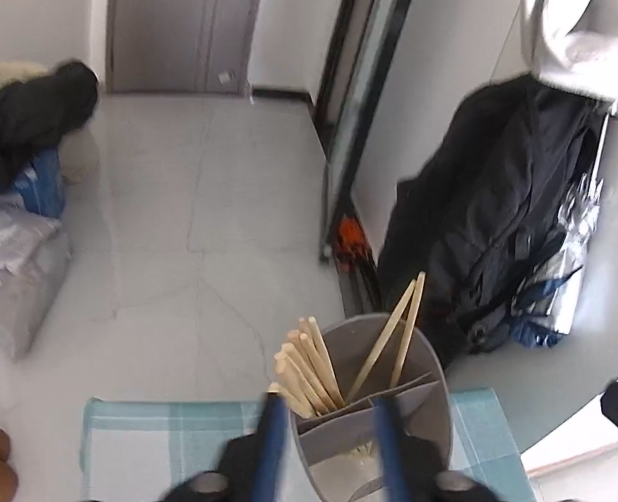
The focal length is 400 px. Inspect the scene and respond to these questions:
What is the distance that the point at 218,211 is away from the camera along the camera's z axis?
132.8 centimetres

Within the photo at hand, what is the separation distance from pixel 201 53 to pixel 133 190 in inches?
46.64

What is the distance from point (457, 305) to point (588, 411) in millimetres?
248

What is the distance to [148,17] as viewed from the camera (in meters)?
1.856

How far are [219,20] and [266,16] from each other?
259 millimetres

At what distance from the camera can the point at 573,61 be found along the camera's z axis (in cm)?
29.6

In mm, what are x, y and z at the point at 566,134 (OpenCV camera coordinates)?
(293, -148, 379)

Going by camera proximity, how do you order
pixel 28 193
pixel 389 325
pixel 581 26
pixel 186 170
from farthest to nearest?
pixel 186 170
pixel 28 193
pixel 581 26
pixel 389 325

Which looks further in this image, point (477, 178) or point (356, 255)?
point (356, 255)

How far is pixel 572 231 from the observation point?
40.2 cm

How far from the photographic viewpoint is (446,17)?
30.69 inches

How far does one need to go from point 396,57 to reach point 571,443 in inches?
41.29

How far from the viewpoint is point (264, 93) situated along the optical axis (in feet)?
7.529

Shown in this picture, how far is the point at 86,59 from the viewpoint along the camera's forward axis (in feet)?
5.961

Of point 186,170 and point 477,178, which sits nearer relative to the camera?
point 477,178

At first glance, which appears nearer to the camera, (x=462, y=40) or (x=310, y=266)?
(x=462, y=40)

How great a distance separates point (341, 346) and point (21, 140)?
95.4 cm

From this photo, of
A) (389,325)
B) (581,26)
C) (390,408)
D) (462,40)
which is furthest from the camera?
(462,40)

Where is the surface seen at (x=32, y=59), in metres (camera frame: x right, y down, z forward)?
(-1.124, -0.837, 1.199)

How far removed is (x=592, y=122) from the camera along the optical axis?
377 millimetres

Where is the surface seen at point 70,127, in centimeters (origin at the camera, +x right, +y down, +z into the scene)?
(-63.8, -35.6, 90.0)

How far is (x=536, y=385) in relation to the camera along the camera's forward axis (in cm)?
49.2

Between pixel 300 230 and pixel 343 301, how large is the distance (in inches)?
13.20
